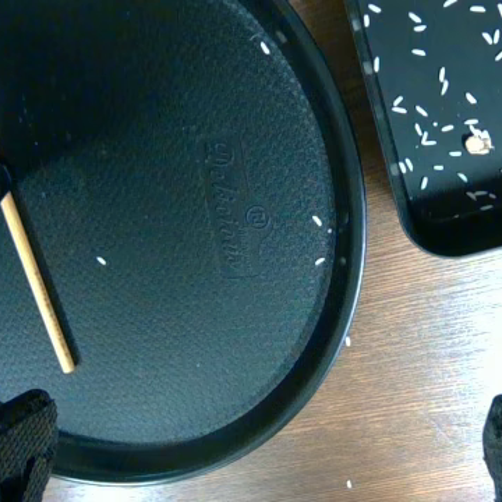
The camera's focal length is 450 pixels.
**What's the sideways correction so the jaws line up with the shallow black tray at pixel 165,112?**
6.0 centimeters to the left

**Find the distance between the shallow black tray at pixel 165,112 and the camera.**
25.7 centimeters

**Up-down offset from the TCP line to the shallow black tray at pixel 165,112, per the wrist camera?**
3.6 centimeters up

